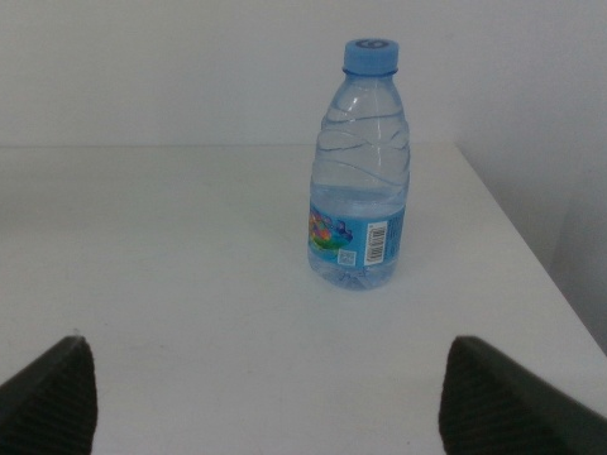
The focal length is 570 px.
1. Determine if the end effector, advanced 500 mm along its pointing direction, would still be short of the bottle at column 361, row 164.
No.
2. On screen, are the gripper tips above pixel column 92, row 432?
Yes.
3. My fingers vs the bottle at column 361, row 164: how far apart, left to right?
2.7 in to the right.
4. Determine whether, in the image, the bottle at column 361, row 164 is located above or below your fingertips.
Above.
